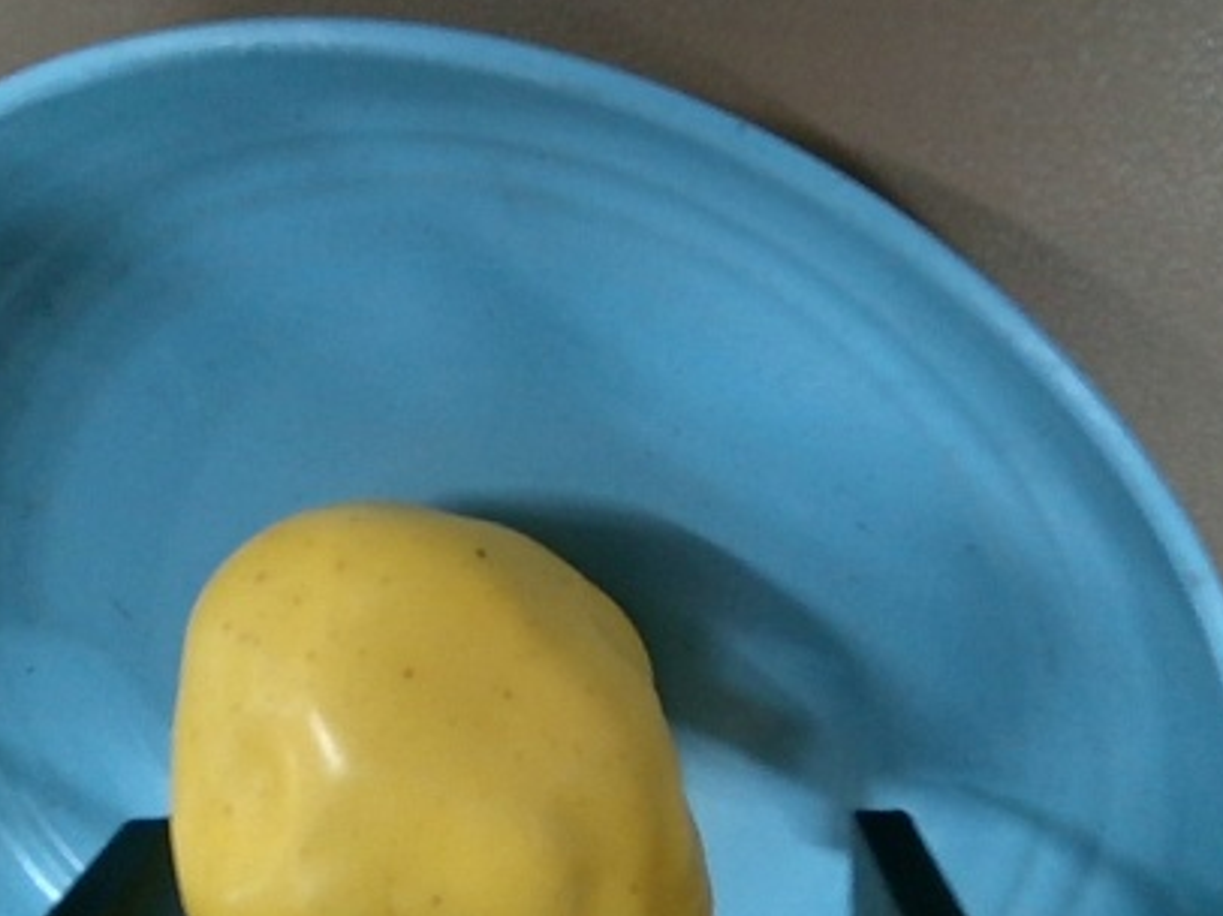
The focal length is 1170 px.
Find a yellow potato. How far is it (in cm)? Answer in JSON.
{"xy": [441, 863], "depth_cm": 11.1}
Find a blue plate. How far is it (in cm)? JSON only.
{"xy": [200, 284], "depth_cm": 13.7}
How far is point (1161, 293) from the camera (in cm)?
11.8
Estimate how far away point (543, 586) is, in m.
0.124
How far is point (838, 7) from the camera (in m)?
0.115
